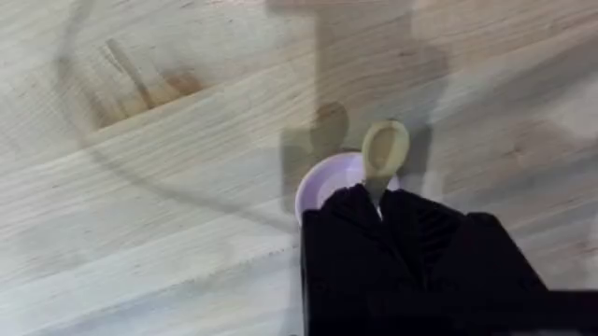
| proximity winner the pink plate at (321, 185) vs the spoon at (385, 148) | The spoon |
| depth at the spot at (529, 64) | 22.9 cm |
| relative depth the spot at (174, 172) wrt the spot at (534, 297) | 12.6 cm |
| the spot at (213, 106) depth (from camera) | 22.3 cm |
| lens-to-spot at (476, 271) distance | 13.2 cm |
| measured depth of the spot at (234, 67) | 21.4 cm |
